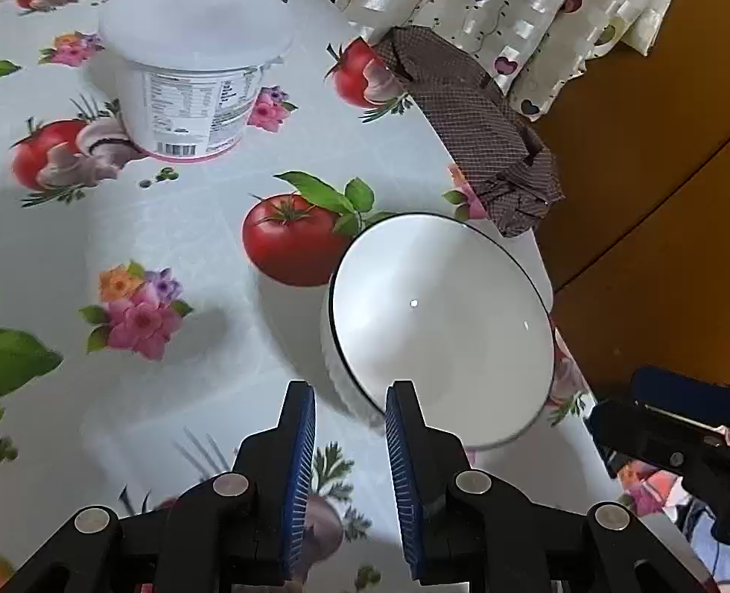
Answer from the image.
Prompt: Give me the depth of the spot at pixel (269, 136).
Response: about 303 mm

Prompt: Give me the depth of the spot at pixel (507, 381).
Response: about 226 mm

Prompt: Give me the depth of the spot at pixel (151, 4).
Response: about 204 mm

